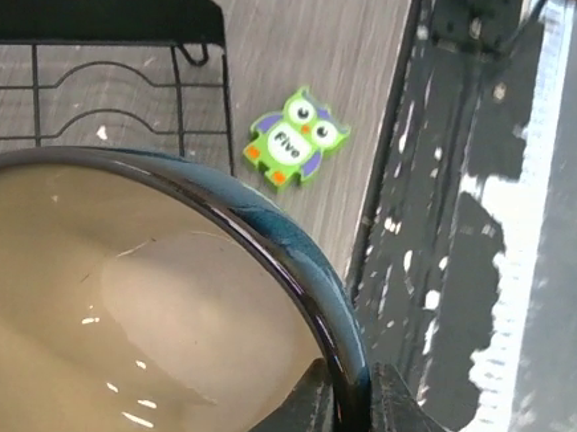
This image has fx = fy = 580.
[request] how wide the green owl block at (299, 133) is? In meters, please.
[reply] around 0.066 meters
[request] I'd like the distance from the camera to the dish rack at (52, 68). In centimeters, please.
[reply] around 39.6 centimeters
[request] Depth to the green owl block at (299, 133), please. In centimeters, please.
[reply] around 40.6 centimeters
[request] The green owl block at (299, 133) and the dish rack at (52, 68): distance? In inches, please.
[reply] around 7.0 inches
